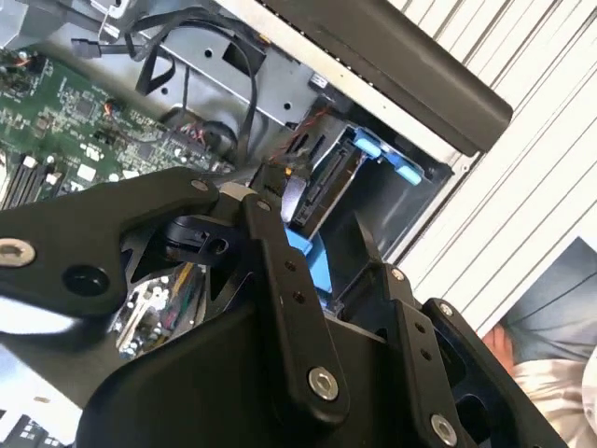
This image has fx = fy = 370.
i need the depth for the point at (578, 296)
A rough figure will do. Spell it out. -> Sixty-nine centimetres
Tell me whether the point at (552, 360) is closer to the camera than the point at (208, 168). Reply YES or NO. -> NO
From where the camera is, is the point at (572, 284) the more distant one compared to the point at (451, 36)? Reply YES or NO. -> YES
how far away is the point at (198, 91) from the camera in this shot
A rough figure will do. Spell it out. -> Thirty-three centimetres
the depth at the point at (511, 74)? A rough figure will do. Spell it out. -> Thirty-six centimetres
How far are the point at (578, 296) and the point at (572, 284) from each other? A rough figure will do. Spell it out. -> Four centimetres
